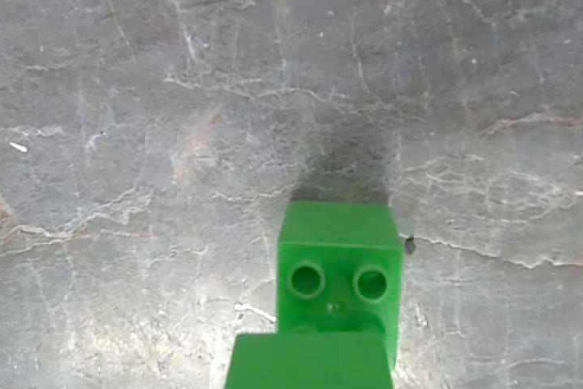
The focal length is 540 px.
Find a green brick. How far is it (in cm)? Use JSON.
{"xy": [337, 251], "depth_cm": 13.1}
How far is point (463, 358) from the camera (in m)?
0.179
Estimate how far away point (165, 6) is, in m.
0.160
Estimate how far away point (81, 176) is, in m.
0.172
